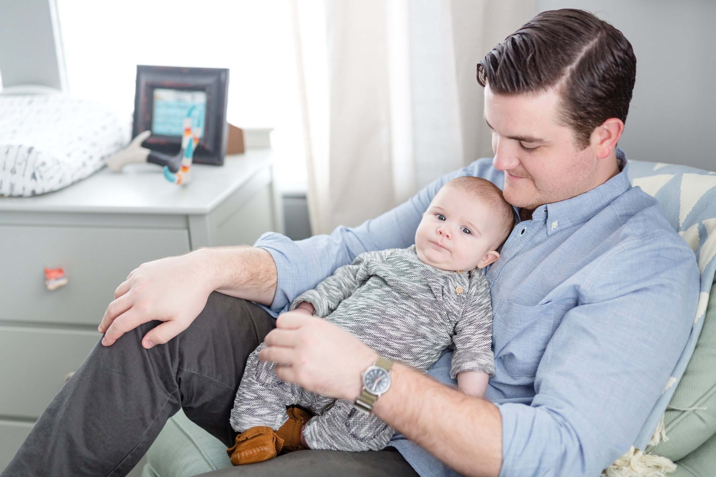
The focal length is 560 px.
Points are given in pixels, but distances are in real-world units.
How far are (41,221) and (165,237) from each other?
0.36 m

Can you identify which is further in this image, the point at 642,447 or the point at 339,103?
the point at 339,103

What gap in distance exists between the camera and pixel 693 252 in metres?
1.01

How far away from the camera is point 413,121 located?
1.76 meters

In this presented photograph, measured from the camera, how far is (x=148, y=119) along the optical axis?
185cm

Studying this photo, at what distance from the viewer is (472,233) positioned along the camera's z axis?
1.16 metres

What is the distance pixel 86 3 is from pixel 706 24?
2056mm

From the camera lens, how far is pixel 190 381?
104cm

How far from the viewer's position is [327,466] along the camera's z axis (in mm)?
928

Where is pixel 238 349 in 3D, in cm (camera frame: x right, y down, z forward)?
(-24, 22, 111)

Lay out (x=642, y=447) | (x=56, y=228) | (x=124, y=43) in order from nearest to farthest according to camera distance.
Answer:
(x=642, y=447) → (x=56, y=228) → (x=124, y=43)

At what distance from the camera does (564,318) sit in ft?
3.17

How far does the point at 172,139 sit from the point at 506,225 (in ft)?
3.83

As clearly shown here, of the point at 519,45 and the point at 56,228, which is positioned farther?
the point at 56,228

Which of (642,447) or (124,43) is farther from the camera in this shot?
(124,43)

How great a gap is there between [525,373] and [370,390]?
336mm

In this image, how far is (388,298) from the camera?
112 cm

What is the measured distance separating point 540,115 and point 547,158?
88mm

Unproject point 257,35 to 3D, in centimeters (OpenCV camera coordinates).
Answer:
(-36, -73, 201)

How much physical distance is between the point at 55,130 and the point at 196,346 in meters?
1.12

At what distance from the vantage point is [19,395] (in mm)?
1716

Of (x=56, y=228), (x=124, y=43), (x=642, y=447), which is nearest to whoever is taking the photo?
(x=642, y=447)

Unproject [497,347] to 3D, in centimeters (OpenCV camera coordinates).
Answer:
(27, 21, 108)
